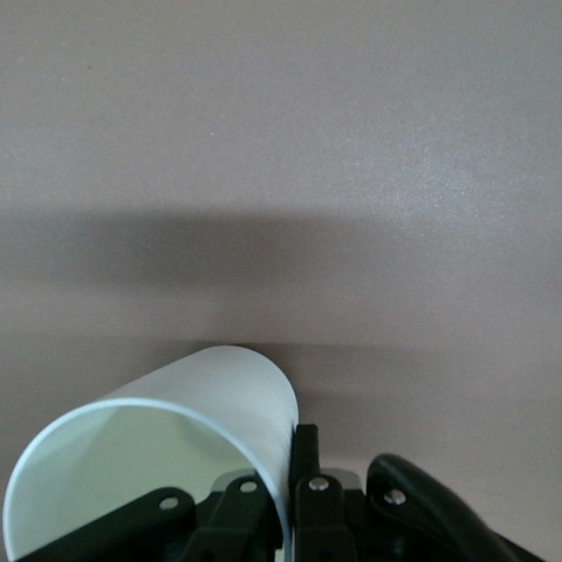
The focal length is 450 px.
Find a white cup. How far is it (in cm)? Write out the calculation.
Pixel: (213, 415)
Edge pixels: (22, 453), (288, 453)
Span in the image = 288 - 22 = 266 px
True span ≈ 7.4 cm
Depth = focal length × true span / span in the image = 450 × 7.4 / 266 = 12.5 cm
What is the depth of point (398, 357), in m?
0.190
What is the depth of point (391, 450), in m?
0.196
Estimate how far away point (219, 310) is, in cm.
18.7
